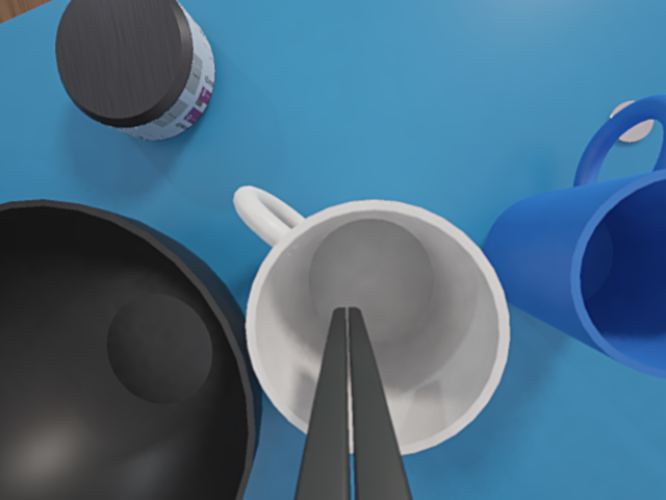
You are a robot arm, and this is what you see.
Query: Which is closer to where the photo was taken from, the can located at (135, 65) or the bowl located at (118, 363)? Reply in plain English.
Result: In this photo, of the can located at (135, 65) and the bowl located at (118, 363), the one closer to the camera is the can.
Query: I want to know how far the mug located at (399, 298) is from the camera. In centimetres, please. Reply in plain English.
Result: In camera coordinates, the mug located at (399, 298) has a depth of 20.3 centimetres.
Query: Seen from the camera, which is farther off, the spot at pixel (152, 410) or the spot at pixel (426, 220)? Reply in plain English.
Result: Given the spot at pixel (152, 410) and the spot at pixel (426, 220), the farther one from the lens is the spot at pixel (152, 410).
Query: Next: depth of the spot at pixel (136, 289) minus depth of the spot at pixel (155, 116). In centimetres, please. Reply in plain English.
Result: The depth of the spot at pixel (136, 289) exceeds that of the spot at pixel (155, 116) by 3.7 centimetres.
